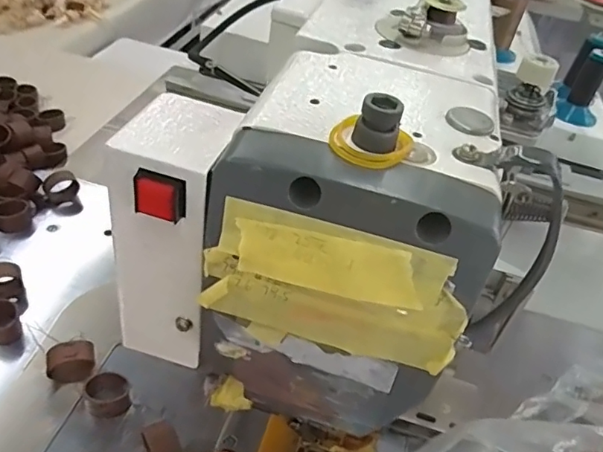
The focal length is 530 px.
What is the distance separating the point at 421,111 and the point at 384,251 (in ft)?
0.25

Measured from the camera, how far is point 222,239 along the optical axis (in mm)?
210

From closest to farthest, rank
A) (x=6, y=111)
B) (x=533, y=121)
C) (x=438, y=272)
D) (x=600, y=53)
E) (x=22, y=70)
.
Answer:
(x=438, y=272) < (x=533, y=121) < (x=6, y=111) < (x=600, y=53) < (x=22, y=70)

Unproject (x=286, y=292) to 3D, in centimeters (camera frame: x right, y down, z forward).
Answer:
(-0.6, 2.7, 21.7)

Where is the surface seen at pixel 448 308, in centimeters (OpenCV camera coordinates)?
(5.6, 3.2, 20.3)

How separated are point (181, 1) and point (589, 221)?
3.930ft

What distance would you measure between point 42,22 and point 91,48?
0.10 metres

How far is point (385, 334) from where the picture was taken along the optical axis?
0.712 feet

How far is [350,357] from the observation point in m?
0.23

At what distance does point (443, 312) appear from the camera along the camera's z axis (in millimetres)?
205

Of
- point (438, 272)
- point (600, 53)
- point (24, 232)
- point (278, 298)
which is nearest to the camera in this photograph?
point (438, 272)

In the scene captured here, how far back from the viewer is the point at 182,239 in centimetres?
22.5

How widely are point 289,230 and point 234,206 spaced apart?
0.91 inches

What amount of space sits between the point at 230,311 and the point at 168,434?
0.565 feet

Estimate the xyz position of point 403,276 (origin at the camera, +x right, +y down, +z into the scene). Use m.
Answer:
(0.038, 0.019, 0.200)

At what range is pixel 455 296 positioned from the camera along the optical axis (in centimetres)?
19.9

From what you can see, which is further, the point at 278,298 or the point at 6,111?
the point at 6,111

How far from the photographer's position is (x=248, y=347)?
0.24m

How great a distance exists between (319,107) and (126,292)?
129 millimetres

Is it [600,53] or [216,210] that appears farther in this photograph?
[600,53]

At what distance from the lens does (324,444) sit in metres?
0.37

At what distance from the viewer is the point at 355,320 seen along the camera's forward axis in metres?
0.22

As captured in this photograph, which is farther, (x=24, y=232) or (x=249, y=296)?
(x=24, y=232)
